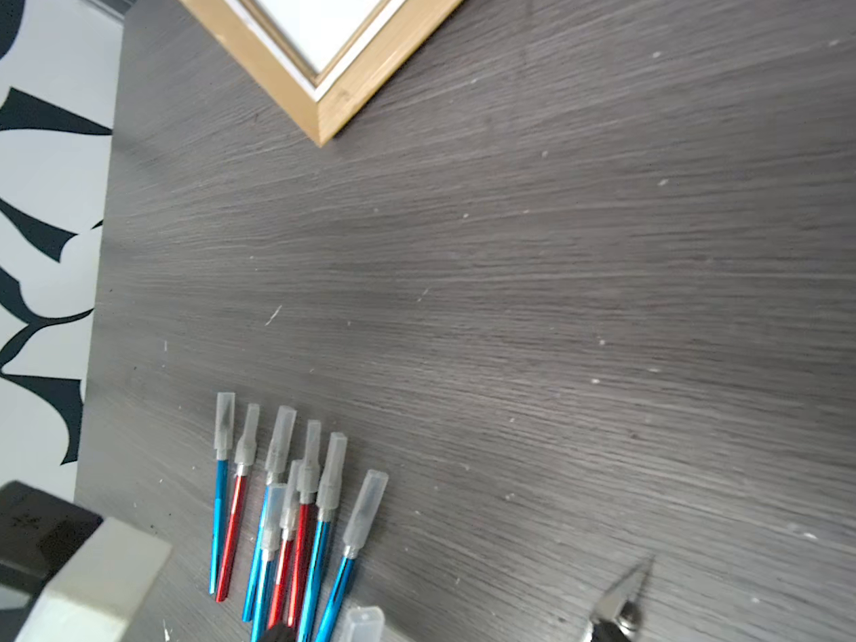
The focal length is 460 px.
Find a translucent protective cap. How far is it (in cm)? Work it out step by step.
Position in the image: (375, 480)
Edges: (346, 556), (380, 471)
Apparent size = √((380 − 346)² + (556 − 471)²) = 92 px
Actual size ≈ 4.8 cm
Depth = focal length × actual size ÷ apparent size = 460 × 4.8 ÷ 92 = 24.0 cm
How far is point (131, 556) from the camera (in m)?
0.125
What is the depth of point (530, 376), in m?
0.198
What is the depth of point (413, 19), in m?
0.227
